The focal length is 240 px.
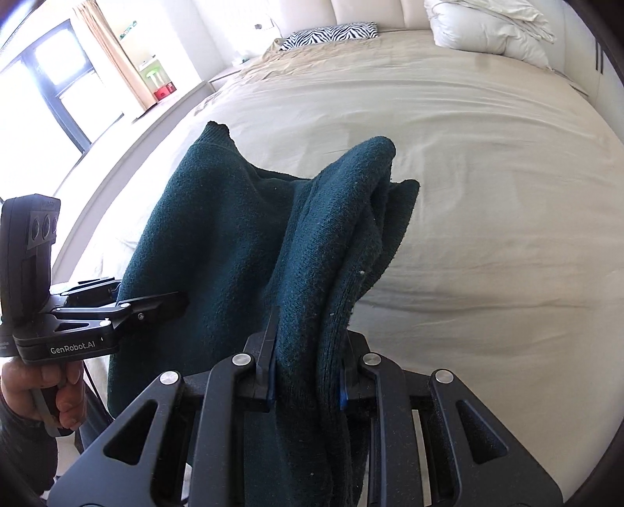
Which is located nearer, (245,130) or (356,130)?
(356,130)

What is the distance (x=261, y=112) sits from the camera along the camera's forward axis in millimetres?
601

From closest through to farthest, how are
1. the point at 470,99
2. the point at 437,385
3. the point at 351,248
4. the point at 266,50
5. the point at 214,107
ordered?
1. the point at 437,385
2. the point at 351,248
3. the point at 470,99
4. the point at 214,107
5. the point at 266,50

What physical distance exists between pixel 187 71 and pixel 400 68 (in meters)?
1.949

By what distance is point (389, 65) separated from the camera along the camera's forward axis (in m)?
0.626

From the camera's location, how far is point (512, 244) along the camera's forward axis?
23.1 cm

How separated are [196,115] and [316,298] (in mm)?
1030

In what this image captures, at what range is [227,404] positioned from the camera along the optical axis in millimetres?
56

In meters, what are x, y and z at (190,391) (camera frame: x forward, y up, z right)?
(0.063, -0.046, -0.038)

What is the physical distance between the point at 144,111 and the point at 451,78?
269.2 cm

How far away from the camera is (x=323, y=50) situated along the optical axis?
3.075ft

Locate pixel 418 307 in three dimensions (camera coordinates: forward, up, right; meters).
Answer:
(0.236, -0.060, 0.119)

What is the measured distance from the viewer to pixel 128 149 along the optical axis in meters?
1.182

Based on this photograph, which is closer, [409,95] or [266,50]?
[409,95]

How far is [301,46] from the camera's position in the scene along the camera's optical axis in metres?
1.093

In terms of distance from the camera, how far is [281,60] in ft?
3.202

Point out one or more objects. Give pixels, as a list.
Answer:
- beige curtain (116,51)
- bright window (51,74)

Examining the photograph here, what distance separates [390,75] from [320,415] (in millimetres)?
816
